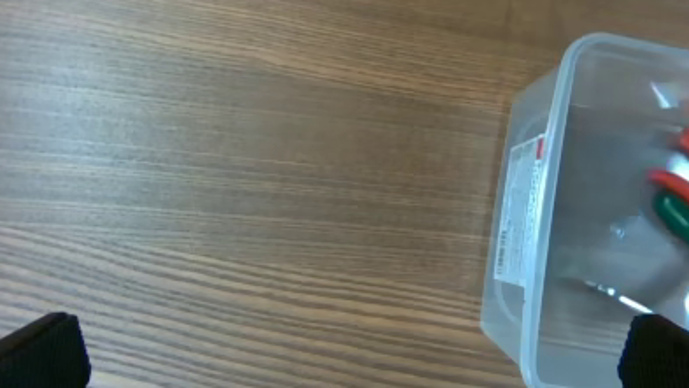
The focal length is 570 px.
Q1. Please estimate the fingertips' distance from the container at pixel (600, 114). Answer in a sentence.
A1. The gap between the jaw tips and the container is about 13.3 inches.

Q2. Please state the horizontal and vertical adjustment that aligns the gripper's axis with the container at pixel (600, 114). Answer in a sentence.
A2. To line the gripper up with the container at pixel (600, 114) in its own frame, it should move 6.4 inches to the right and 3.2 inches down.

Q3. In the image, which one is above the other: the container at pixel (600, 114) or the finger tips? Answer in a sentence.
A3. The container at pixel (600, 114) appears above the finger tips in the image.

